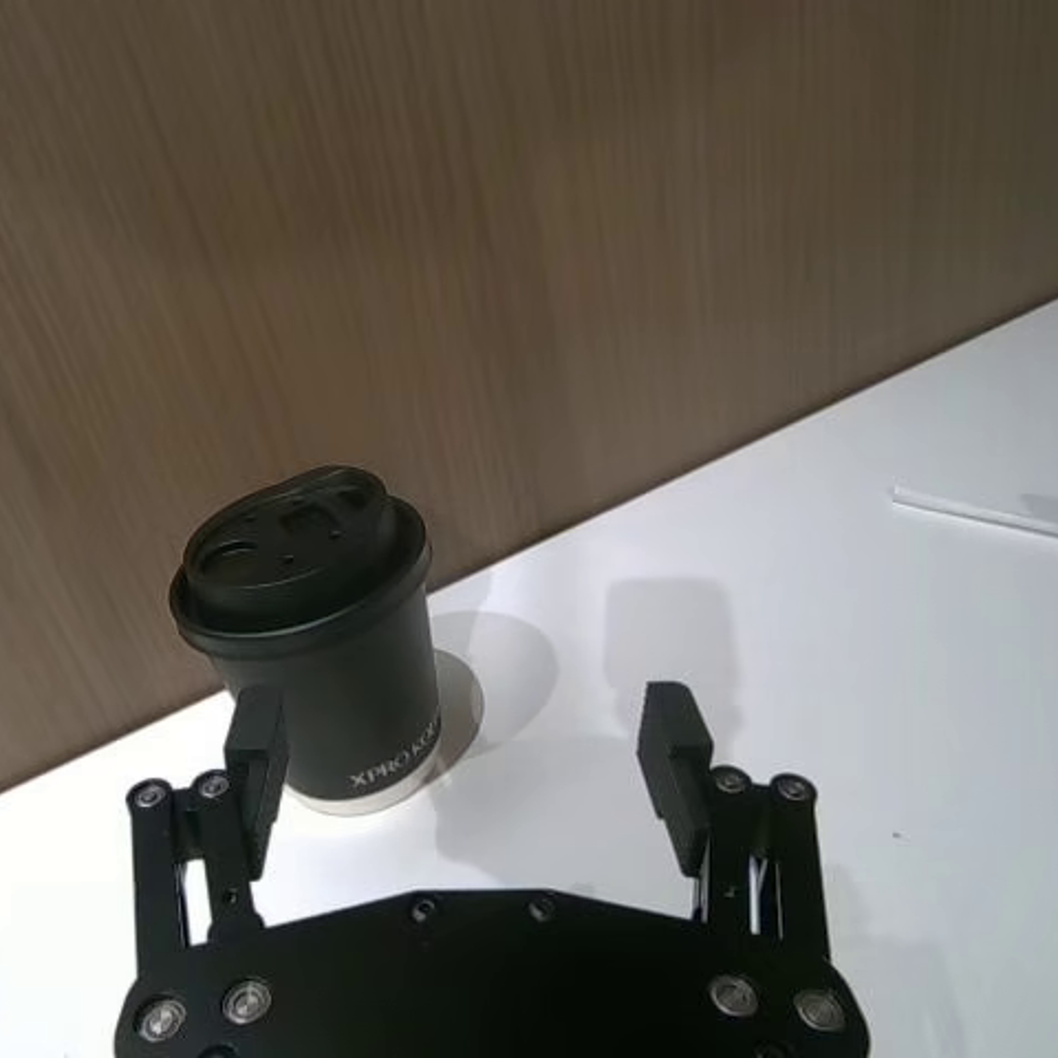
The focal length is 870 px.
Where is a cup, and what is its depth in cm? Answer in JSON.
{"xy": [314, 640], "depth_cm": 26.1}
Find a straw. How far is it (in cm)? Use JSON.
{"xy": [1019, 519], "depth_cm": 38.1}
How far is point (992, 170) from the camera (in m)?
0.50
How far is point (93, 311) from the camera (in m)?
0.32
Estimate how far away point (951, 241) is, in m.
0.51
